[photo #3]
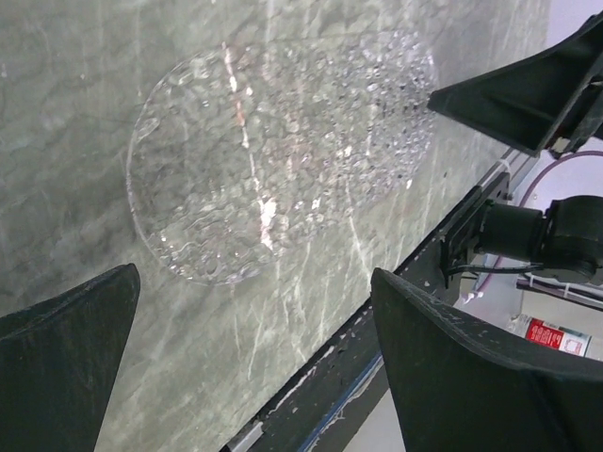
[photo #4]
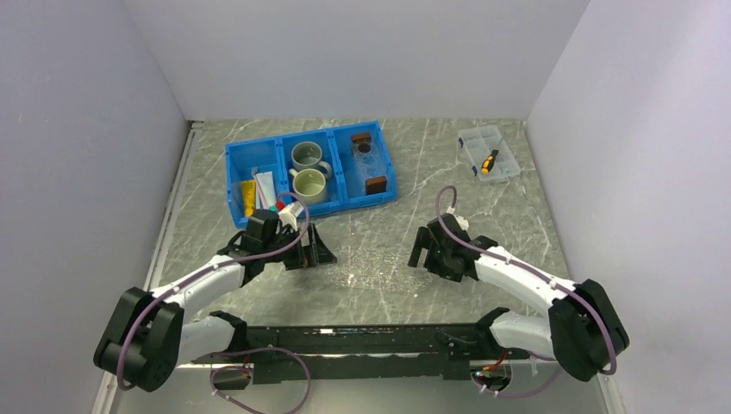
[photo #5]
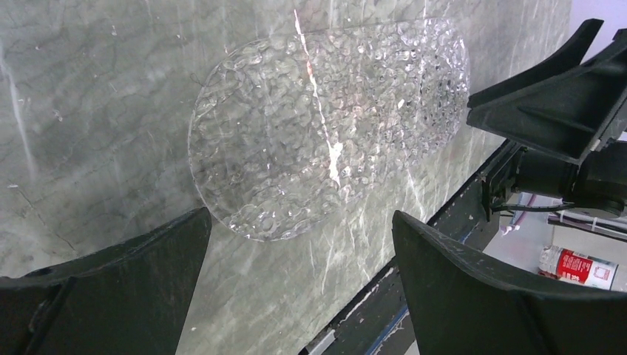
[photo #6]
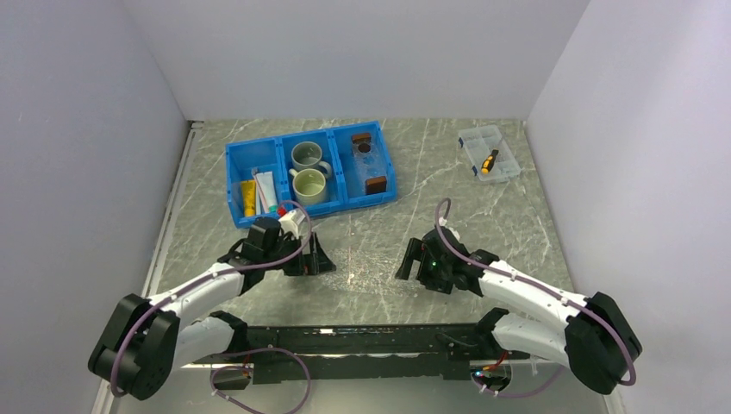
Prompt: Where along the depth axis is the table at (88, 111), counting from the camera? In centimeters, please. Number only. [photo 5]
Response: 12.4

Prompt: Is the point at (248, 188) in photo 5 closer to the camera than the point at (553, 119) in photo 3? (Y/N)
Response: Y

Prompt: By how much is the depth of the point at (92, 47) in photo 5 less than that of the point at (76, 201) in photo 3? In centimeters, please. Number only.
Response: 2.8

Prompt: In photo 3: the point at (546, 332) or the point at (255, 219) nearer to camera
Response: point at (255, 219)

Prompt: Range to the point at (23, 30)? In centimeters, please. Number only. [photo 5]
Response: 10.8

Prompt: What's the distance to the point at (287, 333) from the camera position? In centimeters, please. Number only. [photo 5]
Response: 22.3

